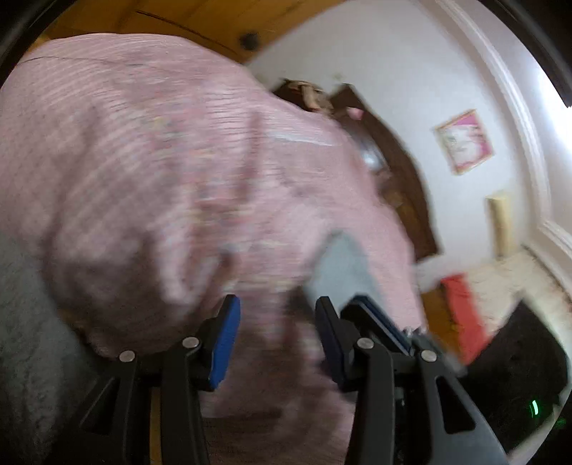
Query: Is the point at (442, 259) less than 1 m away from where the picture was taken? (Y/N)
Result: N
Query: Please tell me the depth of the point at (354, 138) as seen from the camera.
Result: ~1.9 m
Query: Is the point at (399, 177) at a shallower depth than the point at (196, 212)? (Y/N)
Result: N
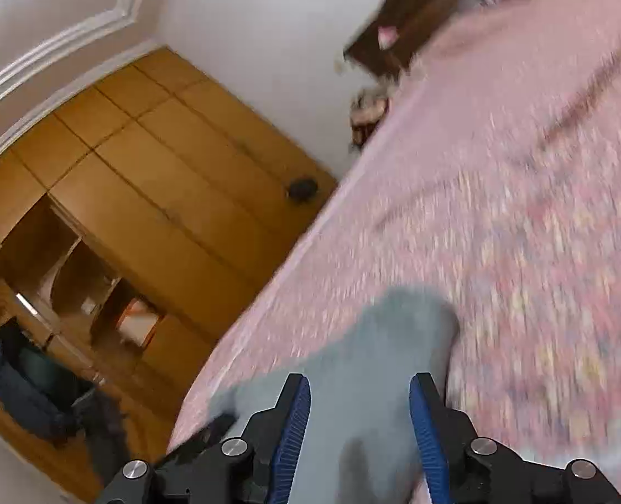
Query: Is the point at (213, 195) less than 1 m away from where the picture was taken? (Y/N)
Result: N
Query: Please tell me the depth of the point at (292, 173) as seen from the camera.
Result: ~2.7 m
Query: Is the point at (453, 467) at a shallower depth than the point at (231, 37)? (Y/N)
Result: Y
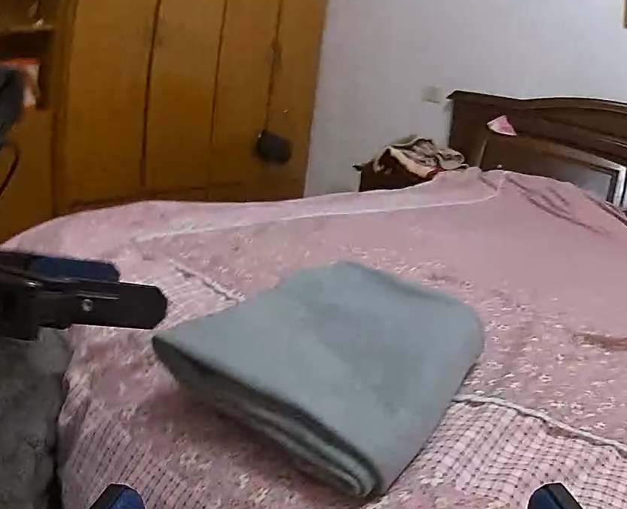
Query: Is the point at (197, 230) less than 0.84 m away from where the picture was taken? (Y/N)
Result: Y
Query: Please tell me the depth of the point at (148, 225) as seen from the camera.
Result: ~0.7 m
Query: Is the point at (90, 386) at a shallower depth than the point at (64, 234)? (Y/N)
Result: Y
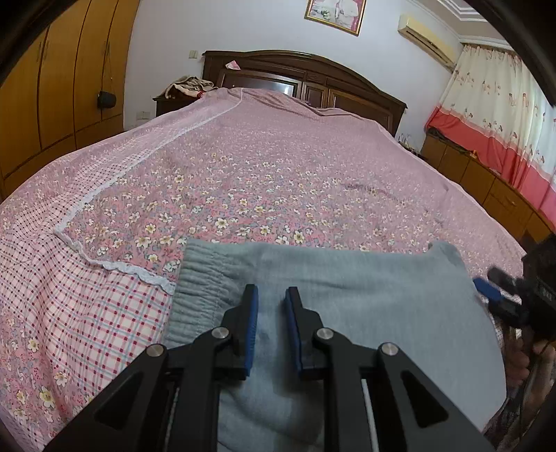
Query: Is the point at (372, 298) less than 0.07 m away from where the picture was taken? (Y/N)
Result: N
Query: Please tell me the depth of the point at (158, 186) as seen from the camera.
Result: ~0.2 m
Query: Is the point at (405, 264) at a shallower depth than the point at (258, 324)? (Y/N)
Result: N
